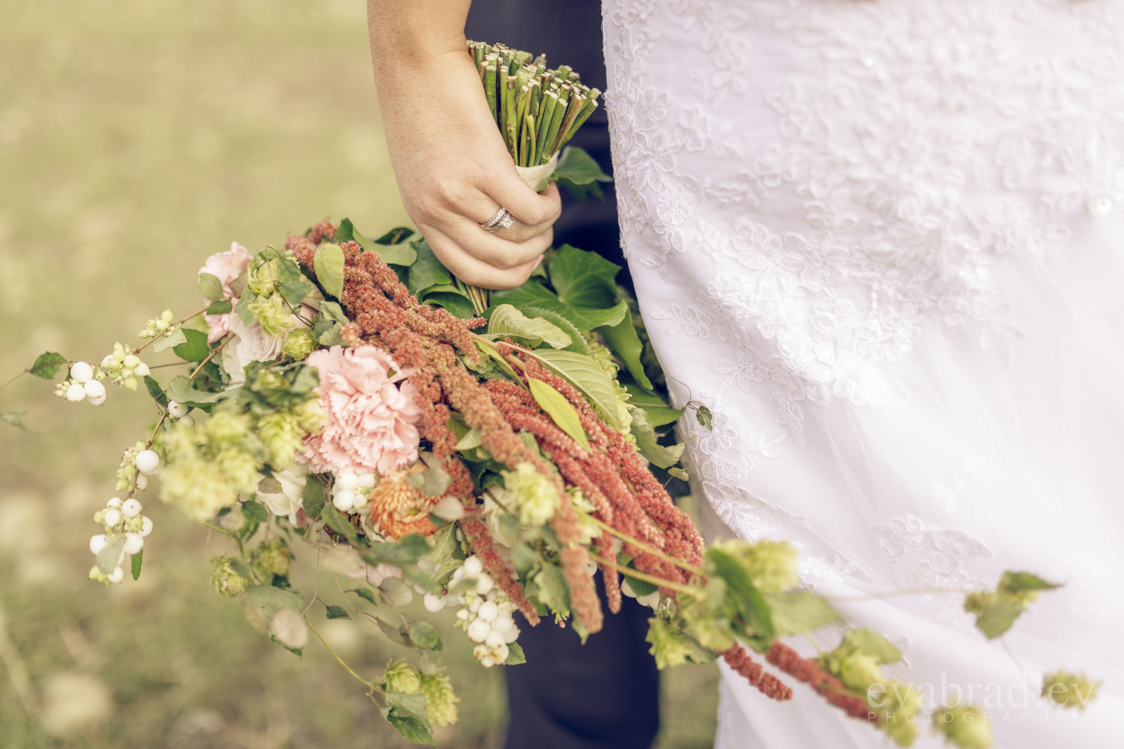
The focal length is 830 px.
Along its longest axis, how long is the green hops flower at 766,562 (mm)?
Approx. 39 mm.
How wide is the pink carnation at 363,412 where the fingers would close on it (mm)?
Approx. 68 mm.
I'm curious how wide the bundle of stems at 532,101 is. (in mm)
Approx. 62 mm.
